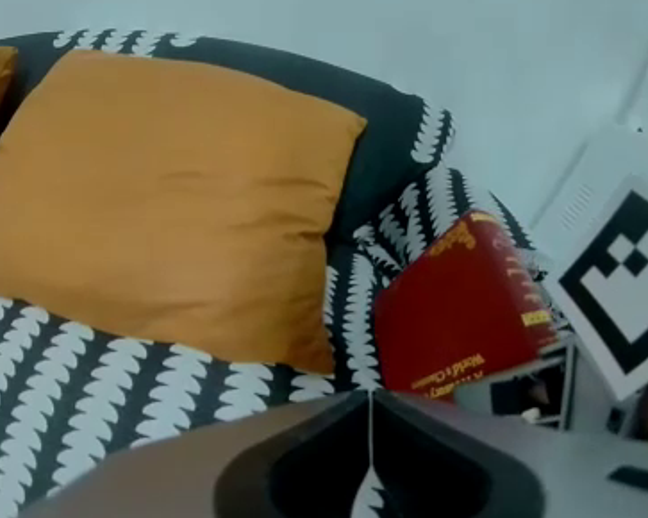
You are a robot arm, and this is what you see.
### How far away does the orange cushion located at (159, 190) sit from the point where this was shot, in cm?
The orange cushion located at (159, 190) has a depth from the camera of 24.0 centimetres.

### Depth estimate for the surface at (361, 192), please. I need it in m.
Looking through the camera, the surface at (361, 192) is about 0.468 metres away.

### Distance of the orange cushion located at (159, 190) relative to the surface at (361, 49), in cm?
The distance separating the surface at (361, 49) and the orange cushion located at (159, 190) is roughly 40.7 centimetres.

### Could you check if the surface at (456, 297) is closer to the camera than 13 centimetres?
No

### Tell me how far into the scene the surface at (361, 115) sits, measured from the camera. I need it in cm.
The surface at (361, 115) is at a depth of 40.6 centimetres.

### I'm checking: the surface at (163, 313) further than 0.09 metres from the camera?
Yes

